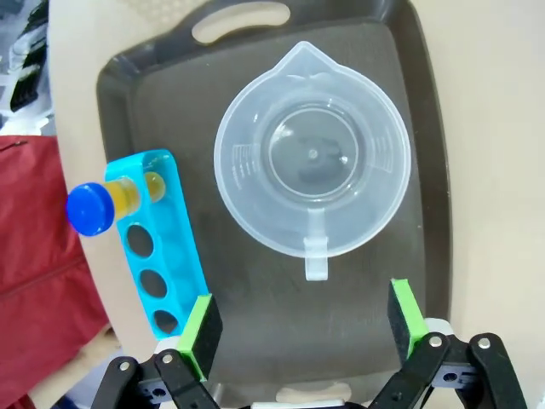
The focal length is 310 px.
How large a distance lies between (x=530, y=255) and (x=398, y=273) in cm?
16.1

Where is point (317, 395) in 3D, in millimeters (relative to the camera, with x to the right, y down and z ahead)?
(50, 218, 314)

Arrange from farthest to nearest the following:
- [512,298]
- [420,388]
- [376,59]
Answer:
[512,298] → [376,59] → [420,388]

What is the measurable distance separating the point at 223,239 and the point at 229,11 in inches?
8.12

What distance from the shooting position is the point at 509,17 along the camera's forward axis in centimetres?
19.7

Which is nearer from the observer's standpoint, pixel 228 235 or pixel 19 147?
pixel 228 235

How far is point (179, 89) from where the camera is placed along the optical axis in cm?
25.6

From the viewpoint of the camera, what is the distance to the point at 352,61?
23.2 cm

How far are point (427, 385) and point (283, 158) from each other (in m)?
0.21

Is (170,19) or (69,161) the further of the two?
(69,161)

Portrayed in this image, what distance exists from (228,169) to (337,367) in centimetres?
25.6

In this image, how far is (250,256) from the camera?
282 millimetres

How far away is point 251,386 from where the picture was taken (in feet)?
1.05

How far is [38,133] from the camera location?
121.8 centimetres

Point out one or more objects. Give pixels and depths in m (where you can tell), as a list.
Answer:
- tray (171, 95): 0.258 m
- rack (157, 243): 0.229 m
- beaker (312, 163)

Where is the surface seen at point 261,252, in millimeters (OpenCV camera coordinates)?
(-12, 39, 279)

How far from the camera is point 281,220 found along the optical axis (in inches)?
7.05

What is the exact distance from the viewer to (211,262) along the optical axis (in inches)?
11.35
